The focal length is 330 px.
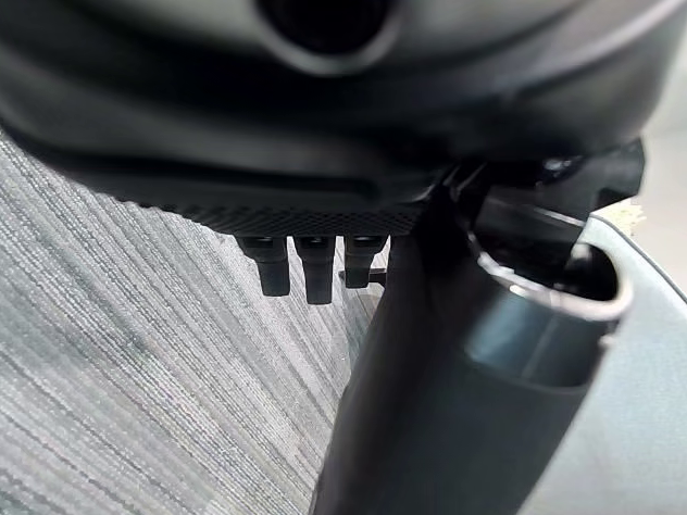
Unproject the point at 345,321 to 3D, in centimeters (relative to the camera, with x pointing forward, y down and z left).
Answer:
(54.8, 10.7, -0.4)

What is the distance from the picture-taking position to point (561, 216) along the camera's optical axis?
65mm

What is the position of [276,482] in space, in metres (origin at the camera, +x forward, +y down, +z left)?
(0.348, 0.242, 0.071)

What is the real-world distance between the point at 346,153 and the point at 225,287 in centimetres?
31.7

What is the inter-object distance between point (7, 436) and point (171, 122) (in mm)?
243

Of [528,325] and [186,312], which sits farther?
[186,312]

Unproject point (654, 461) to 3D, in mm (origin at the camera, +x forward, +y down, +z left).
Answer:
(401, 269, -411)

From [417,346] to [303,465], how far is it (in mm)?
408

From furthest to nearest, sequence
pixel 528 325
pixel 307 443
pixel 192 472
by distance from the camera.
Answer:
pixel 307 443 → pixel 192 472 → pixel 528 325

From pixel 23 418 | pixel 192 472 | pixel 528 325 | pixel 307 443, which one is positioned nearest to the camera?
pixel 528 325

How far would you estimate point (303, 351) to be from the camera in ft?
1.43

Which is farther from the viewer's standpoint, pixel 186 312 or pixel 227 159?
pixel 186 312

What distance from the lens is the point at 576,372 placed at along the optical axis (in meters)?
0.05

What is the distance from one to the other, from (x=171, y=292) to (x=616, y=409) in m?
0.57

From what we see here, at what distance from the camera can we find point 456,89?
4.9 cm

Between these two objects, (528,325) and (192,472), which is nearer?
(528,325)

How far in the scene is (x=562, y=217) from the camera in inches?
2.56

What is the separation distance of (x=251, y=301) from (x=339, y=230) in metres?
0.31

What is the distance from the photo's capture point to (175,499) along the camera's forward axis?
25.8 centimetres

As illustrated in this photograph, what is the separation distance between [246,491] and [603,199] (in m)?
0.37

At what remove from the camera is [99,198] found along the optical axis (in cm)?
25.9

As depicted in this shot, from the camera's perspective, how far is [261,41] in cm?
4.5

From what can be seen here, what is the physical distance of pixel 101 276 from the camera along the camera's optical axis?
0.815ft
